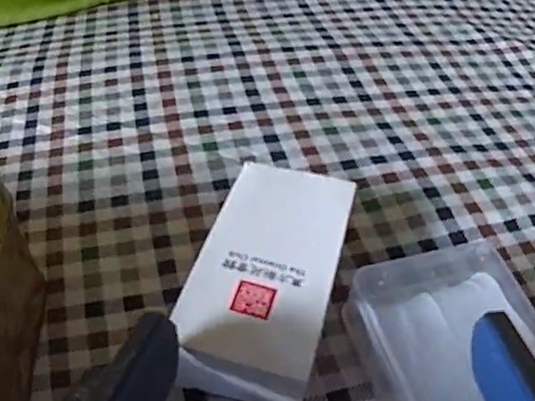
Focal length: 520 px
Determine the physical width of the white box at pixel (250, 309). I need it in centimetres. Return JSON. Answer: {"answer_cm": 3.9}
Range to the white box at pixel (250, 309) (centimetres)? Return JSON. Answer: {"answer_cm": 13.2}
